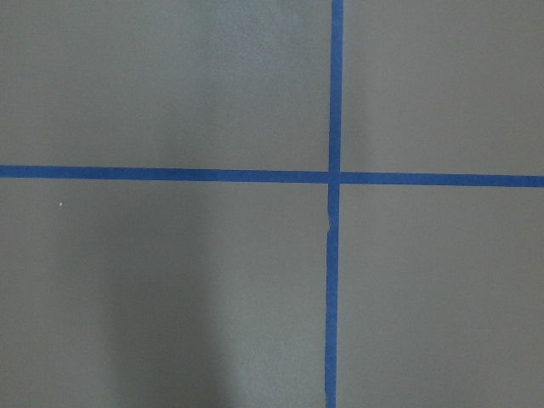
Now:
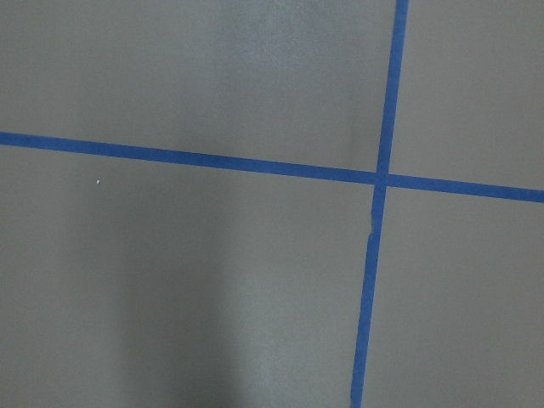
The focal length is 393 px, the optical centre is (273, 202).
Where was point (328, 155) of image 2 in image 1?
[282, 159]
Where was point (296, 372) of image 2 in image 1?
[270, 371]
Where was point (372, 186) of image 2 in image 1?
[326, 185]
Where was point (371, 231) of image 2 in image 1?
[330, 228]
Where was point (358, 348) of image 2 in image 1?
[328, 341]
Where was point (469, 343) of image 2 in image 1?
[434, 327]
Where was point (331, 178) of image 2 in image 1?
[287, 181]
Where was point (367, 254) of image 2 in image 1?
[328, 250]
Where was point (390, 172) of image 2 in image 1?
[342, 169]
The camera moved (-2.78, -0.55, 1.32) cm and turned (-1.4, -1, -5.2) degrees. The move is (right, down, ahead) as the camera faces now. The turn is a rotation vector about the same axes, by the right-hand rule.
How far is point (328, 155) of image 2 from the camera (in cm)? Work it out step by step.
Same point in image 1: (282, 159)
Lens distortion: small
With the camera's turn undone = (282, 159) rotated by (1.4, 1, 5.2) degrees = (293, 151)
Shift in x = 293 − 328 = -35 px
Pixels from centre = 293 − 273 = 20 px
Depth = (focal length × move right − pixels from centre × move ahead) / shift = (393 × (-2.78) − 20 × 1.32) / (-35) = (-1092.54 − 26.4) / (-35) = -1118.94 / (-35) = 32.0 cm
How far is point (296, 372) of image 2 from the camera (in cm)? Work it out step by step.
Same point in image 1: (270, 371)
Lens distortion: small
With the camera's turn undone = (270, 371) rotated by (1.4, 1, 5.2) degrees = (262, 359)
Shift in x = 262 − 296 = -34 px
Pixels from centre = 262 − 273 = -11 px
Depth = (focal length × move right − pixels from centre × move ahead) / shift = (393 × (-2.78) − (-11) × 1.32) / (-34) = (-1092.54 − (-14.52)) / (-34) = -1078.02 / (-34) = 31.7 cm
